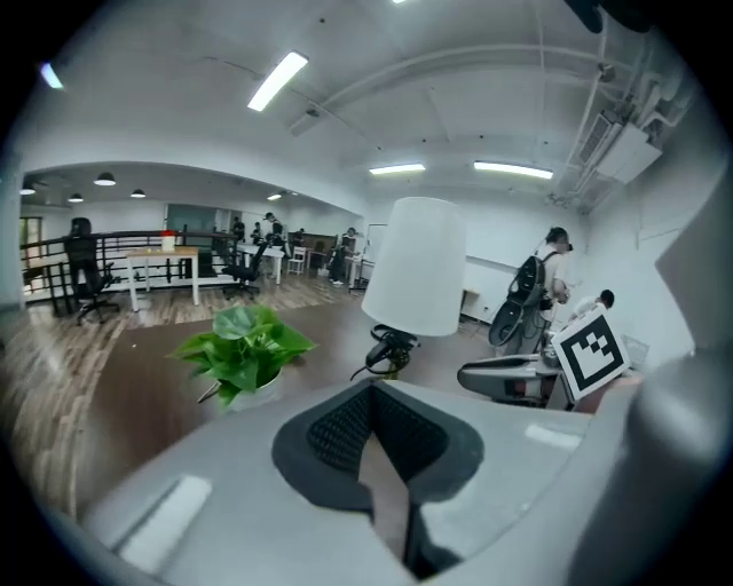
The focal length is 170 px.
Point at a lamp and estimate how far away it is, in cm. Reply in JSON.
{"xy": [415, 270], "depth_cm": 20.6}
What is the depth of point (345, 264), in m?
4.538
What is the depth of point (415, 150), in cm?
273.4
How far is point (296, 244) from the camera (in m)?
4.579
